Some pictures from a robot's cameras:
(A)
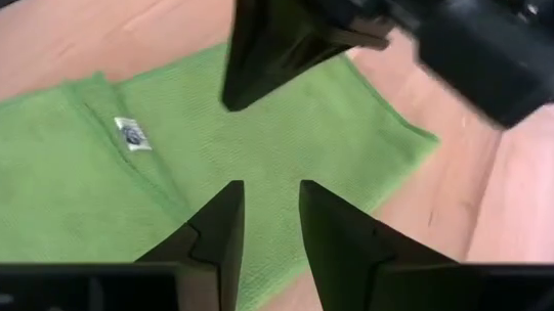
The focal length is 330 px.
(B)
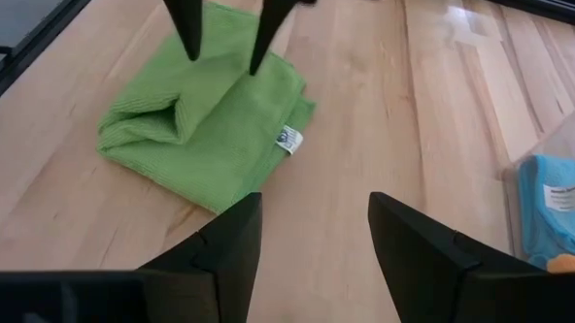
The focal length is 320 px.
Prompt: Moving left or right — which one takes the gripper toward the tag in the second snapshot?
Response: Right

